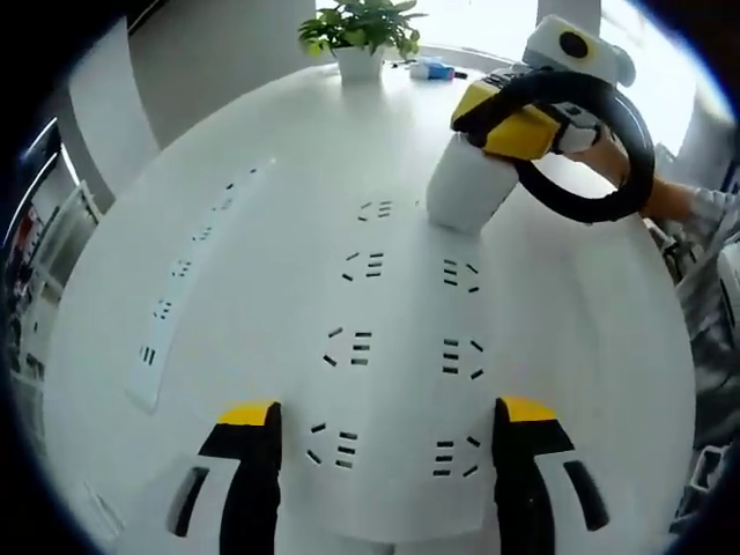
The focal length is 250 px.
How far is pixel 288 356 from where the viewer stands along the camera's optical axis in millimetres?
136

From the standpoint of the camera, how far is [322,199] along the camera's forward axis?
0.686ft

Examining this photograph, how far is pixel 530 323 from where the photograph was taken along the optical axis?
5.64 inches

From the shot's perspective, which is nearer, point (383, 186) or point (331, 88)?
point (383, 186)

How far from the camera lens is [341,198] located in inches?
8.23

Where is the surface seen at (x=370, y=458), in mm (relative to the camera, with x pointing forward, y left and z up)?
(94, 5, -77)

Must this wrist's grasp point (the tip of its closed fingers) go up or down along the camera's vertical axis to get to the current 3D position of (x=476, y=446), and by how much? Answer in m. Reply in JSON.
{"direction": "down", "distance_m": 0.020}

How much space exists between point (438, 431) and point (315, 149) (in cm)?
31.8

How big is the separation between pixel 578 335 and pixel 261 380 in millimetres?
221

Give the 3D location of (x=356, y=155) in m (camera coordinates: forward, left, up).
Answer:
(0.252, 0.029, 0.158)

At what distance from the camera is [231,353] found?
0.14 m

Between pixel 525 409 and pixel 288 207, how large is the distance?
231 millimetres

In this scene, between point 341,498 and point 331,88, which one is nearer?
point 341,498

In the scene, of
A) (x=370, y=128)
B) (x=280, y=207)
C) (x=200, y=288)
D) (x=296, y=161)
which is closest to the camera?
(x=200, y=288)

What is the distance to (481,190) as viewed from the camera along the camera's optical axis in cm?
11.0

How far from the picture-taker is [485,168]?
0.10m

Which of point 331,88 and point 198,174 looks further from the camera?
point 331,88

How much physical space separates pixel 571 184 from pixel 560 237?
15.4cm

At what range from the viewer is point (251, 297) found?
0.16 metres

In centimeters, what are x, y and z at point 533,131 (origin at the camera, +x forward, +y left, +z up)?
(7.7, -6.9, 7.3)

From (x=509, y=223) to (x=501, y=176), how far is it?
0.11 m

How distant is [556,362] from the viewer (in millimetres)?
129

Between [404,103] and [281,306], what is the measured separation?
45.9 cm

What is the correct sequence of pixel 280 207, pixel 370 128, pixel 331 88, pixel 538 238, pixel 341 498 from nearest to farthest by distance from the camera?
pixel 341 498, pixel 538 238, pixel 280 207, pixel 370 128, pixel 331 88

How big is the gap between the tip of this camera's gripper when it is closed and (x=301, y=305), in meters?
0.07

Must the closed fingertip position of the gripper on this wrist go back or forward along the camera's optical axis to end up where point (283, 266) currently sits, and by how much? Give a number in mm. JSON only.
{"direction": "forward", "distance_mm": 46}

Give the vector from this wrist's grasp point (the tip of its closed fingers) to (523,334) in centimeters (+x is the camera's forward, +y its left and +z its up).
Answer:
(1.4, -9.5, 2.3)
